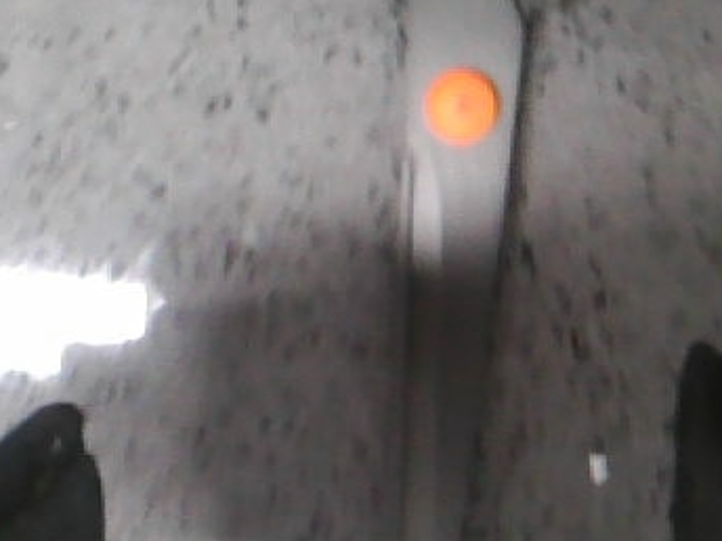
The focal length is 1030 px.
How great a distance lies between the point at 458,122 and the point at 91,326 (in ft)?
0.193

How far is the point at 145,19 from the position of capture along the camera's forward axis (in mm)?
141

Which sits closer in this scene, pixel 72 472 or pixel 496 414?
pixel 72 472

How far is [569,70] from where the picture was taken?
14.1cm

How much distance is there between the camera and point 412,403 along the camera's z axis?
0.146 m

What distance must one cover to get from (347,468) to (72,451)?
2.02 inches

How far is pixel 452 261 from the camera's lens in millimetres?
143

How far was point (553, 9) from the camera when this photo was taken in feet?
0.456

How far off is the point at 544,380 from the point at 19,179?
7.9 centimetres

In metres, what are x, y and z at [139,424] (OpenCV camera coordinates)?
(-0.031, 0.022, 0.149)

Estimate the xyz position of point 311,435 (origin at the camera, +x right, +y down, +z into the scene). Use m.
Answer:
(-0.007, 0.023, 0.149)

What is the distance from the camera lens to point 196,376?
14.8cm

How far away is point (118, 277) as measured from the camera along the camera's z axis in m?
0.146

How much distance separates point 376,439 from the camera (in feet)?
0.488

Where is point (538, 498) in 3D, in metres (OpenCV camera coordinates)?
(0.025, 0.032, 0.150)

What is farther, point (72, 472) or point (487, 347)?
point (487, 347)

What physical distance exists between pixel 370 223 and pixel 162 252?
0.029 m

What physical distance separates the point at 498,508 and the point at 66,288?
0.068 m

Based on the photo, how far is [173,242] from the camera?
14.5 cm

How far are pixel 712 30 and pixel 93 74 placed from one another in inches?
3.37
